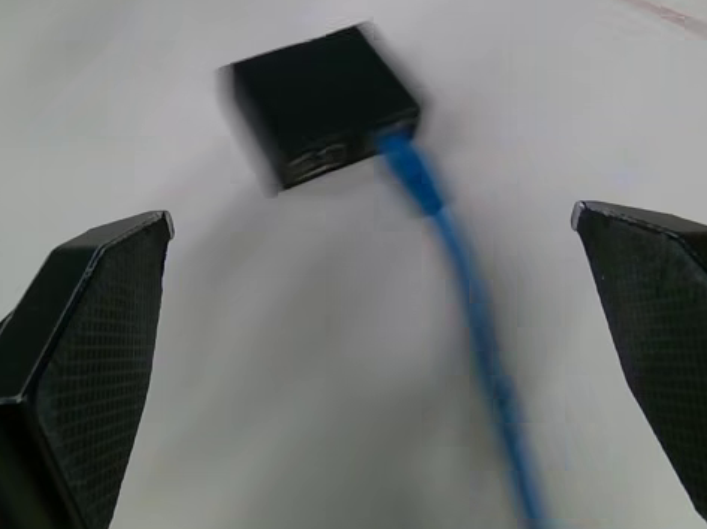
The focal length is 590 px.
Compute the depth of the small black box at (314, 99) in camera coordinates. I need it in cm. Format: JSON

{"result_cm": 19.0}

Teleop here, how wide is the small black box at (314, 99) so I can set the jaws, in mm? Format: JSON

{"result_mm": 51}

